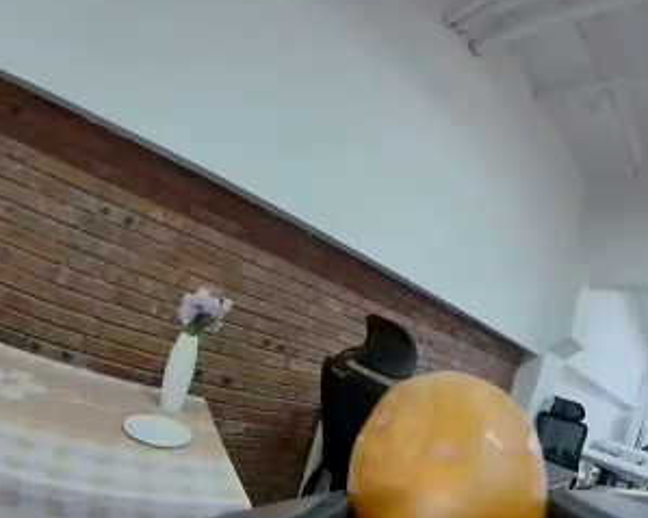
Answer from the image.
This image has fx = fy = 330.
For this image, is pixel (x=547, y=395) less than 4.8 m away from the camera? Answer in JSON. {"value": true}
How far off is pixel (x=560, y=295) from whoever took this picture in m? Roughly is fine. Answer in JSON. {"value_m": 2.1}
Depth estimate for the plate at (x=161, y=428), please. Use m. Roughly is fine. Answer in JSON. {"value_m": 0.7}
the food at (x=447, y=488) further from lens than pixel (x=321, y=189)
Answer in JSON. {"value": false}
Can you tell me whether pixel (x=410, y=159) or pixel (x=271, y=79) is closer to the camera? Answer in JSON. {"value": "pixel (x=271, y=79)"}
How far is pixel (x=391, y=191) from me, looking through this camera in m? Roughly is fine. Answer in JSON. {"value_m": 1.4}
